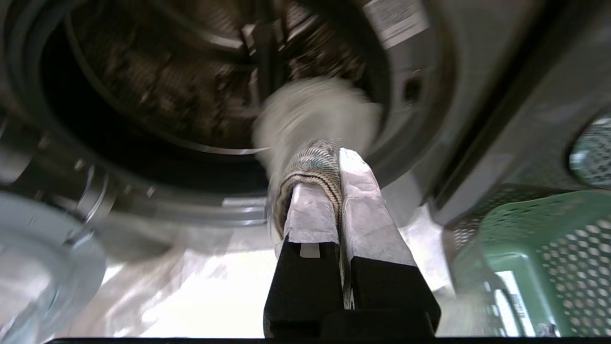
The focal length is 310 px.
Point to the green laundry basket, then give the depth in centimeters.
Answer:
(549, 238), 75.7 centimeters

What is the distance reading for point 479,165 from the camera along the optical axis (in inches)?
21.34

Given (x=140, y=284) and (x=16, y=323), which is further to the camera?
(x=140, y=284)

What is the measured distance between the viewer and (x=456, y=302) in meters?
0.804

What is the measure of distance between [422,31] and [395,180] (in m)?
0.311

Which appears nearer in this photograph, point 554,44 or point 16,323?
point 554,44

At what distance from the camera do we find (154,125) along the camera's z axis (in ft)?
1.921

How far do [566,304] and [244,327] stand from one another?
2.696 feet

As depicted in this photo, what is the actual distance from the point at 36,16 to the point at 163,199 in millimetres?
369

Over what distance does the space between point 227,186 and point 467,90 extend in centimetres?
45.1

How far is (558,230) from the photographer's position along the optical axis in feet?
2.360

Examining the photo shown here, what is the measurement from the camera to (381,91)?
0.391m

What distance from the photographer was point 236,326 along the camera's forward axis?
87.0cm

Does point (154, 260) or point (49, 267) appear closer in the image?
point (49, 267)

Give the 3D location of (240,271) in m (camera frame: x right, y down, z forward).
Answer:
(-0.203, 0.303, 0.939)

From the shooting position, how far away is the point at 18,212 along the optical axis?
377mm

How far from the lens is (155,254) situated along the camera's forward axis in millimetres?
949

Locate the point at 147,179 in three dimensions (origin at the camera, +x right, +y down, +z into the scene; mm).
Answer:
(-275, 14, 529)
